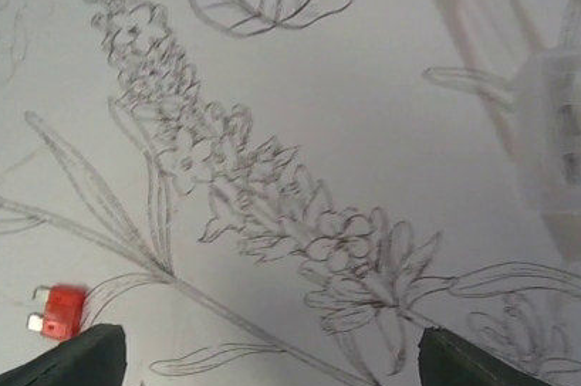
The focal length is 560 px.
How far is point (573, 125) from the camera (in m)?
0.190
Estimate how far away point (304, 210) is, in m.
0.196
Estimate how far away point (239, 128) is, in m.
0.200
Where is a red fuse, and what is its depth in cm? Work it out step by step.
Position in the image: (58, 321)
Endpoints: (50, 336), (63, 285)
Span in the image = √((63 − 50)² + (336 − 285)²) = 53 px
Actual span ≈ 1.9 cm
Depth = focal length × actual span / span in the image = 560 × 1.9 / 53 = 20.1 cm
